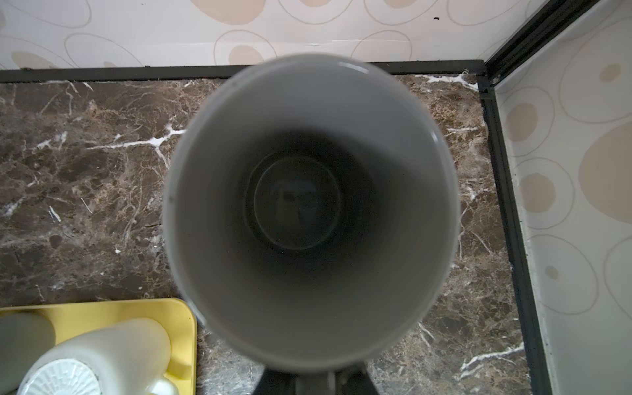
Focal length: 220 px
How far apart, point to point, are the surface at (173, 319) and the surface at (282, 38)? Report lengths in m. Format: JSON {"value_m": 0.395}
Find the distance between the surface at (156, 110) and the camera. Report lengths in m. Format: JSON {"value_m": 0.333}
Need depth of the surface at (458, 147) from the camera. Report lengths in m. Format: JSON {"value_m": 0.332}
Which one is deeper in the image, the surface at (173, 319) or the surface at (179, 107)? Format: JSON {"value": "surface at (179, 107)"}
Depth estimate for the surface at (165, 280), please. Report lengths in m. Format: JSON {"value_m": 0.292}
